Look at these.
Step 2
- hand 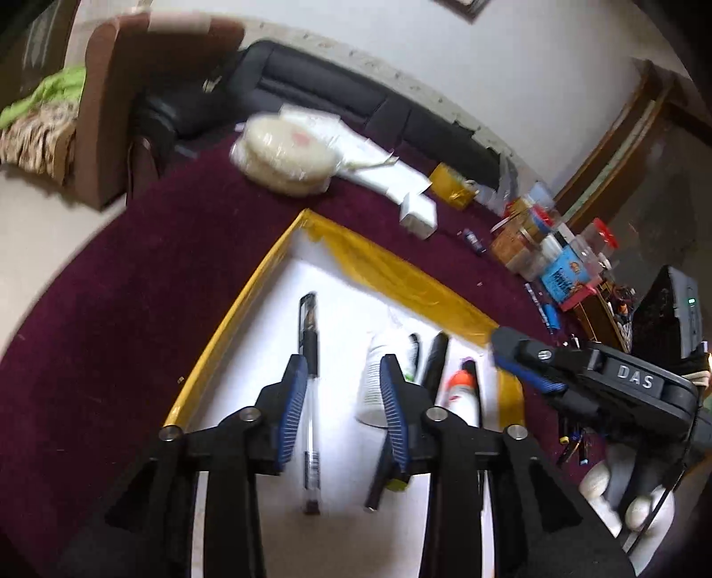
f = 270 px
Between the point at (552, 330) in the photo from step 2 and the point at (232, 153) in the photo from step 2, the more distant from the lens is the point at (552, 330) in the photo from step 2.
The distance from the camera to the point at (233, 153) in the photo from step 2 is 10 in.
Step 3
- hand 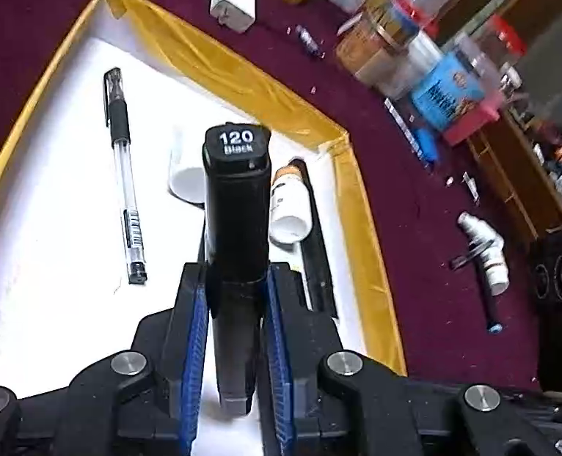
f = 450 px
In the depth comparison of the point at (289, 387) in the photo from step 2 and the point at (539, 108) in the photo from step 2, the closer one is the point at (289, 387) in the photo from step 2.
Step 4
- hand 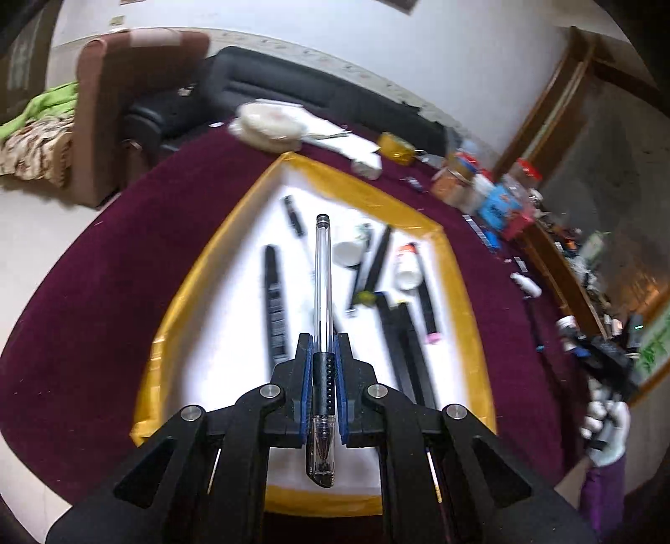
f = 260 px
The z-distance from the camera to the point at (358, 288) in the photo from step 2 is 9 in.
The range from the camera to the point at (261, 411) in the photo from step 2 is 3 in.
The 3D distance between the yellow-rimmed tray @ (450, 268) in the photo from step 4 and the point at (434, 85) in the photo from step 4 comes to 70 in.
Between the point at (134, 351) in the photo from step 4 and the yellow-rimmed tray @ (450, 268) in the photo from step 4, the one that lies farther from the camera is the yellow-rimmed tray @ (450, 268) in the photo from step 4.
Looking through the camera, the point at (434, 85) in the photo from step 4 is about 51 in away.
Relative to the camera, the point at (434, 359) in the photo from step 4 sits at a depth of 9 in.
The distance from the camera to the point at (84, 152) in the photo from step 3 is 9 in.
